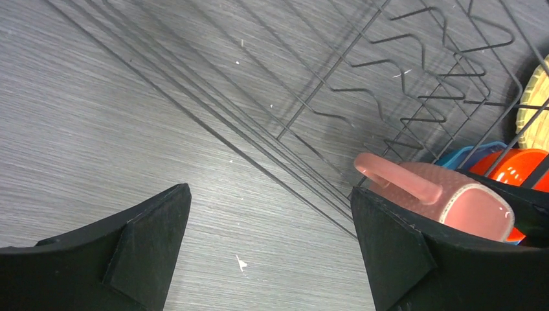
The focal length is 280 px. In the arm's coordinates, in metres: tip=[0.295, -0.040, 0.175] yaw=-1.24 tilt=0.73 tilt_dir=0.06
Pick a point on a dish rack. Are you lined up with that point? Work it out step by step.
Dish rack: at (393, 81)
Going straight down, the gripper lands at: (236, 148)
Error right in the image ≈ 0.183 m
Error up in the image ≈ 0.075 m
Image right, in the arm's axes = (cos(yaw), sin(yaw)) = (cos(-1.24), sin(-1.24)) = (0.325, -0.946)
Image up, in the arm's axes = (-sin(yaw), cos(yaw)) = (0.946, 0.325)
Move = error right · image right + error up · image up = 0.183 · (0.325, -0.946) + 0.075 · (0.946, 0.325) = (0.130, -0.149) m
New position = tip + move = (0.295, -0.040) + (0.130, -0.149) = (0.425, -0.189) m
Length of the move = √(0.130² + (-0.149)²) = 0.198 m
Lined up (within 0.02 m)? 0.198 ≥ 0.02, so no
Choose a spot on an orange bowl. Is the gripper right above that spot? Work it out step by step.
Orange bowl: at (521, 160)
Going straight down, the gripper lands at: (236, 148)
Error right in the image ≈ 0.304 m
Error up in the image ≈ -0.011 m
Image right, in the arm's axes = (cos(yaw), sin(yaw)) = (cos(-1.24), sin(-1.24)) = (0.325, -0.946)
Image up, in the arm's axes = (-sin(yaw), cos(yaw)) = (0.946, 0.325)
Move = error right · image right + error up · image up = 0.304 · (0.325, -0.946) + (-0.011) · (0.946, 0.325) = (0.088, -0.291) m
New position = tip + move = (0.295, -0.040) + (0.088, -0.291) = (0.383, -0.331) m
Length of the move = √(0.088² + (-0.291)²) = 0.304 m
Lined up (within 0.02 m)? 0.304 ≥ 0.02, so no
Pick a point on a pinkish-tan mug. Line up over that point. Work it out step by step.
Pinkish-tan mug: at (429, 189)
Going straight down, the gripper lands at: (236, 148)
Error right in the image ≈ 0.127 m
Error up in the image ≈ -0.015 m
Image right, in the arm's axes = (cos(yaw), sin(yaw)) = (cos(-1.24), sin(-1.24)) = (0.325, -0.946)
Image up, in the arm's axes = (-sin(yaw), cos(yaw)) = (0.946, 0.325)
Move = error right · image right + error up · image up = 0.127 · (0.325, -0.946) + (-0.015) · (0.946, 0.325) = (0.027, -0.125) m
New position = tip + move = (0.295, -0.040) + (0.027, -0.125) = (0.322, -0.165) m
Length of the move = √(0.027² + (-0.125)²) = 0.128 m
Lined up to begin with (within 0.02 m)? 0.128 ≥ 0.02, so no
